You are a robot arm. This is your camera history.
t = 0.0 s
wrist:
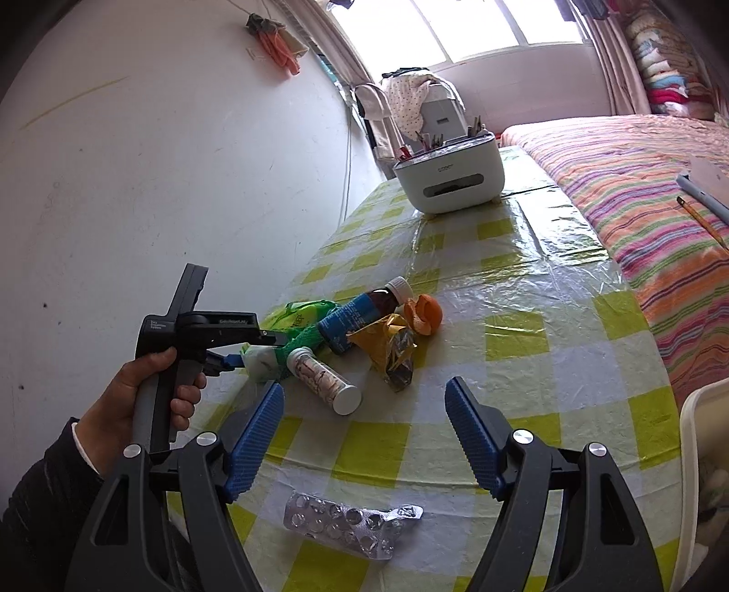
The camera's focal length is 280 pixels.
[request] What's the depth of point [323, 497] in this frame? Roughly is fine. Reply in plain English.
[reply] The z-distance from the camera to point [323, 497] is 180 mm.
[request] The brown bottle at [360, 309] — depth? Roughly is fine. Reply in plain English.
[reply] In this image, the depth of the brown bottle at [360, 309] is roughly 297 mm.
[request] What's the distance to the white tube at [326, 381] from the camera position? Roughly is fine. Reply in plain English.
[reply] The distance between the lens and the white tube at [326, 381] is 244 mm.
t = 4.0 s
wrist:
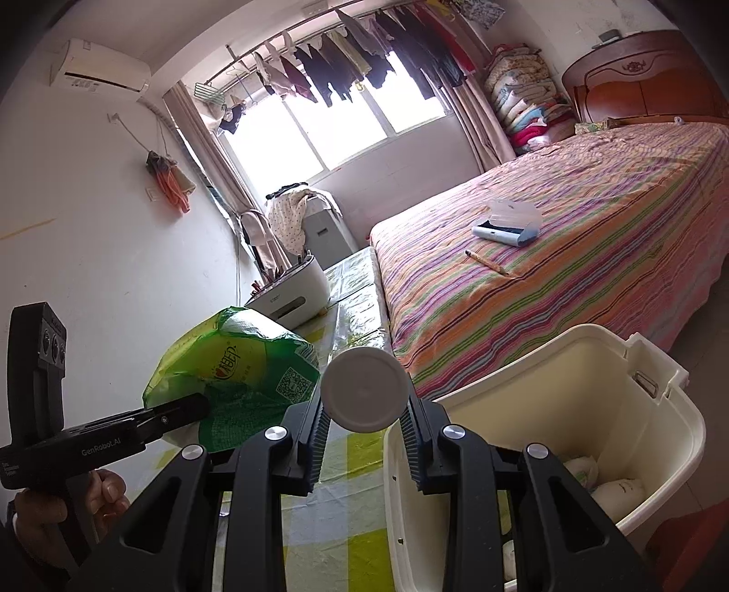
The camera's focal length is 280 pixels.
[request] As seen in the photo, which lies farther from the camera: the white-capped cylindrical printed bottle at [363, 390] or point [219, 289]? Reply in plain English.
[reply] Out of the white-capped cylindrical printed bottle at [363, 390] and point [219, 289], the one further from the camera is point [219, 289].
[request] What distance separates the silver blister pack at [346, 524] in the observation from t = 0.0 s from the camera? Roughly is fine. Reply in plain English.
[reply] The estimated depth of the silver blister pack at [346, 524] in the observation from t = 0.0 s from the camera is 139 mm.
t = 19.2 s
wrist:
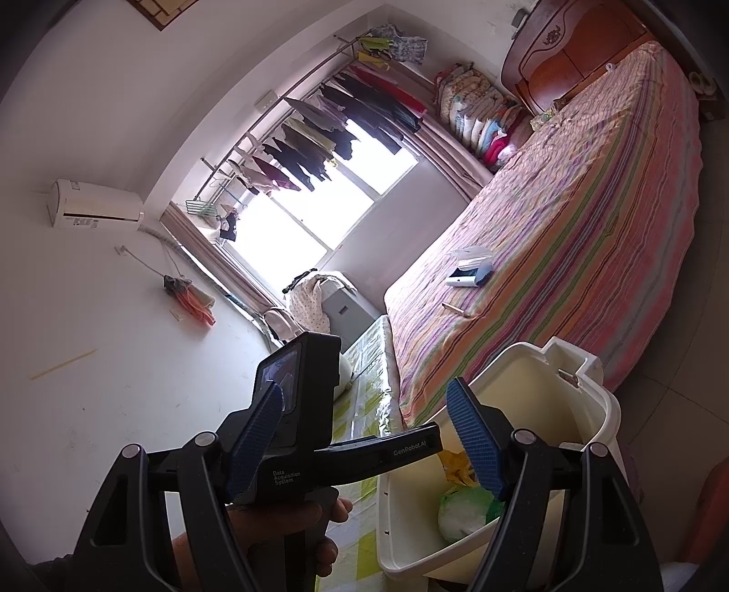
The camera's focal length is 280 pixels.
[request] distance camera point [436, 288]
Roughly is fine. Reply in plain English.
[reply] The range from the camera to point [436, 288] is 726 mm.
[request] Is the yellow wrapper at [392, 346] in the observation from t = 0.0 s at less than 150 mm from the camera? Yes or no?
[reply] No
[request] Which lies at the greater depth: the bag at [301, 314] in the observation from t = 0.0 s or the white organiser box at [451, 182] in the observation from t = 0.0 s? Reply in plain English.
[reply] Comparing how far the bag at [301, 314] in the observation from t = 0.0 s and the white organiser box at [451, 182] in the observation from t = 0.0 s are from the camera, the farther is the white organiser box.
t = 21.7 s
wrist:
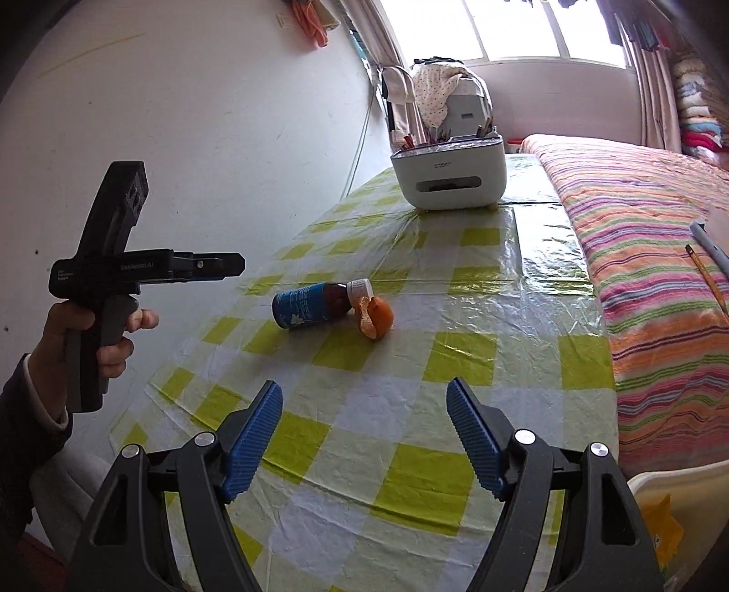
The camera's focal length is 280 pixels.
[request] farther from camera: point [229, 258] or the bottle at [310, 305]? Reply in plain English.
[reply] From the camera's viewpoint, the farther of point [229, 258] and the bottle at [310, 305] is the bottle at [310, 305].
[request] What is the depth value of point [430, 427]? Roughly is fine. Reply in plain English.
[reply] The distance from the camera to point [430, 427] is 180 mm.
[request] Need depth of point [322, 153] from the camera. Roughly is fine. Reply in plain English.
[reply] From the viewpoint of this photo, point [322, 153] is 972 mm away.
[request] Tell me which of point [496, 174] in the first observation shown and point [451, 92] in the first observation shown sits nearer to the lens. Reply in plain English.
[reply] In the comparison between point [496, 174] in the first observation shown and point [451, 92] in the first observation shown, the closer to the camera is point [496, 174] in the first observation shown.
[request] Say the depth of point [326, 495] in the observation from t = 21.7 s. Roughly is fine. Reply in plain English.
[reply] The estimated depth of point [326, 495] in the observation from t = 21.7 s from the camera is 159 mm.
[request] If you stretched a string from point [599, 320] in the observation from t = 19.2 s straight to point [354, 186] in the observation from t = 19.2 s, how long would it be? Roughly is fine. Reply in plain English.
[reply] Between point [599, 320] in the observation from t = 19.2 s and point [354, 186] in the observation from t = 19.2 s, the distance is 2914 mm.
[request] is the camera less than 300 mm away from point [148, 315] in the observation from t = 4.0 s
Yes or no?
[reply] No
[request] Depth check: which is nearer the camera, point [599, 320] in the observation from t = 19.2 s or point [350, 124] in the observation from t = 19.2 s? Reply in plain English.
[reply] Of the two, point [599, 320] in the observation from t = 19.2 s and point [350, 124] in the observation from t = 19.2 s, the one nearest the camera is point [599, 320] in the observation from t = 19.2 s.
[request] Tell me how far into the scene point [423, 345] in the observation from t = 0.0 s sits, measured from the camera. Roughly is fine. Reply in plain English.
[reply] The camera sees point [423, 345] in the observation from t = 0.0 s at a depth of 267 mm.
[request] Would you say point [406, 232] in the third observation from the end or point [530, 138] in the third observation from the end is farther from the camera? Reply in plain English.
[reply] Between point [530, 138] in the third observation from the end and point [406, 232] in the third observation from the end, the one that lies farther from the camera is point [530, 138] in the third observation from the end.
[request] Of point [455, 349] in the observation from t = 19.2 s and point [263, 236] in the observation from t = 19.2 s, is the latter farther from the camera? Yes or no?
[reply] Yes
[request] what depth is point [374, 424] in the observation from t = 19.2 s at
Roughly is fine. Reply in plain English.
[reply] In camera coordinates, point [374, 424] in the observation from t = 19.2 s has a depth of 422 mm.
